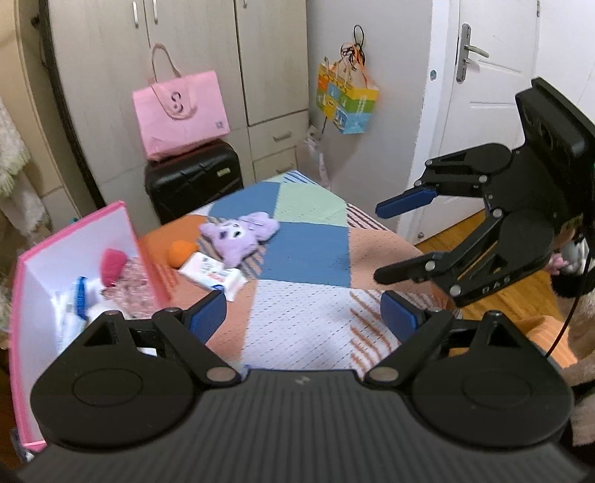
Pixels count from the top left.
The nearer to the camera, of the black suitcase @ 193,182 and the spot at pixel 104,323, is the spot at pixel 104,323.
Looking through the camera, the spot at pixel 389,62 is about 31in away.
Relative to the camera, the white door @ 491,93 sits at a depth of 34in.
Of the pink tote bag @ 180,112 and the orange ball @ 180,252, the shallower in depth is the orange ball.
The pink tote bag @ 180,112 and the white door @ 491,93 sit about 48in from each other.
The depth of the purple plush @ 238,236 is 15in.
